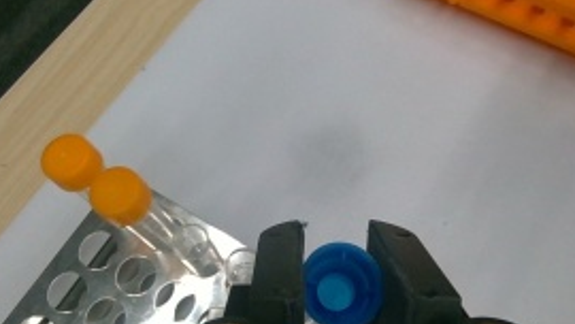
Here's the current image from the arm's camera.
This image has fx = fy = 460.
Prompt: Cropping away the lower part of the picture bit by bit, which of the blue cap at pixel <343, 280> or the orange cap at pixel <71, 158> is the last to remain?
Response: the orange cap

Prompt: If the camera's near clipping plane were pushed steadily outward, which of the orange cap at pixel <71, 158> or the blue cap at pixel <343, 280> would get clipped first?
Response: the blue cap

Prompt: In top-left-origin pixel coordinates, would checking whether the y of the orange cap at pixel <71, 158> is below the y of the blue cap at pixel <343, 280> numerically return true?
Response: yes

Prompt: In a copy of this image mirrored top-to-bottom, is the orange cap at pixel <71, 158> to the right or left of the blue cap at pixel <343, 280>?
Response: left

